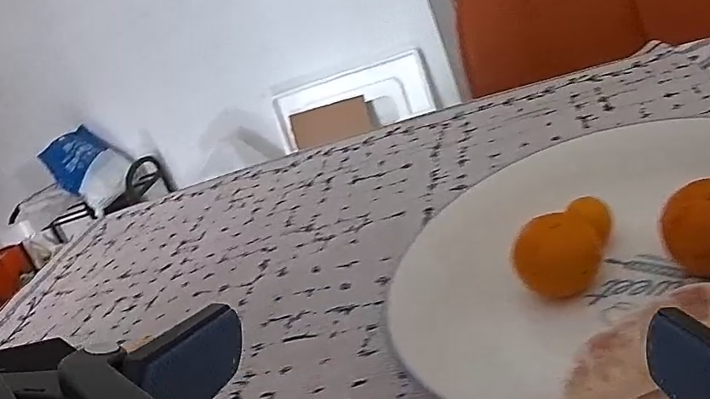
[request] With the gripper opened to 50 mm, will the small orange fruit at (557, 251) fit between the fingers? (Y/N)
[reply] Y
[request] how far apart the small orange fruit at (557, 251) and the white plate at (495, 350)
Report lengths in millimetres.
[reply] 48 mm
